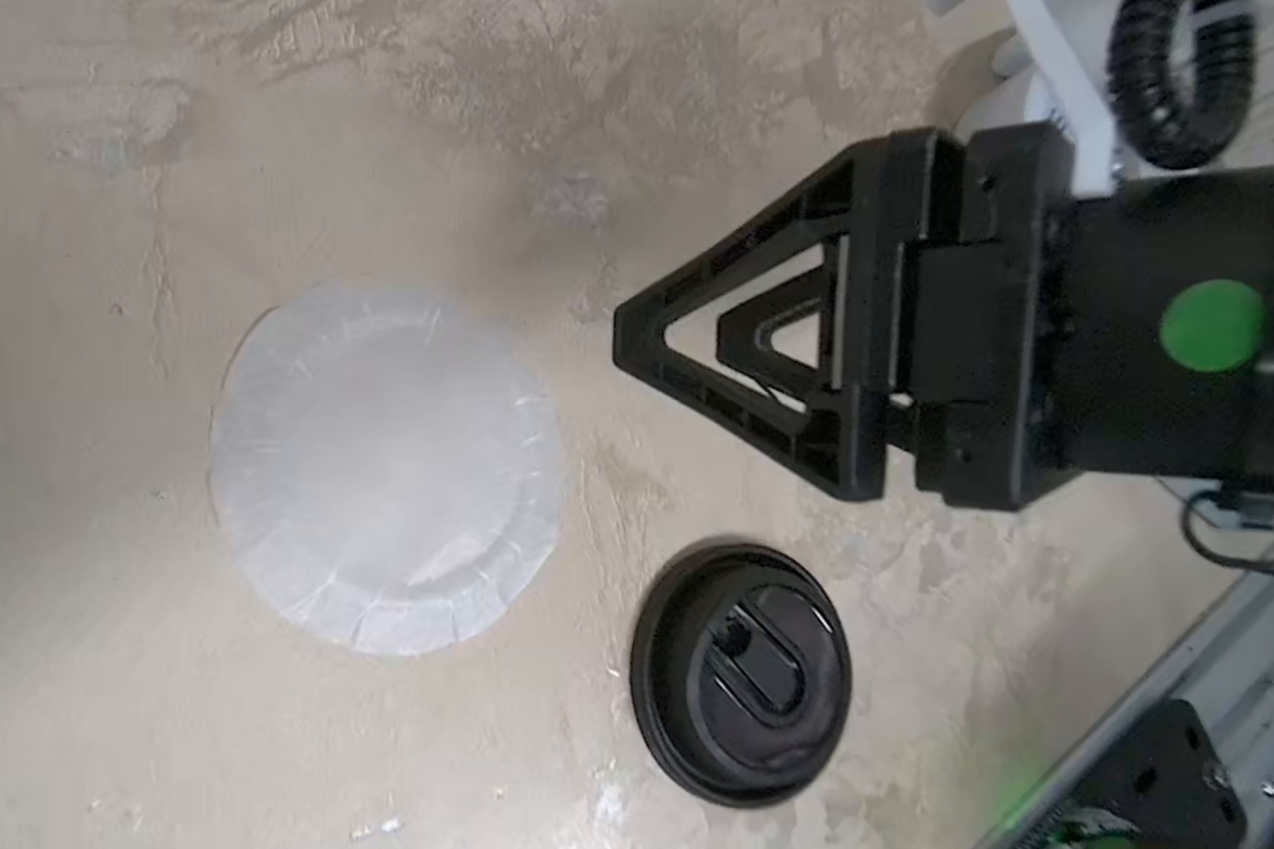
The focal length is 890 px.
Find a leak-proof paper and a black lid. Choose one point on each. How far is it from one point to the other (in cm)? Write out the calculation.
Leak-proof paper: at (384, 468), depth ≈ 29.0 cm
Black lid: at (743, 674), depth ≈ 31.4 cm
Offset across the image ≈ 13.9 cm
Depth offset = 31.4 - 29.0 = 2.4 cm
Distance = sqrt(offset across the image^2 + depth offset^2) = sqrt(13.9^2 + 2.4^2) = 14.1 cm
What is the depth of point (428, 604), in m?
0.290
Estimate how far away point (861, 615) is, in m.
0.348
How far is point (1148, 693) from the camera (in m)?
0.404
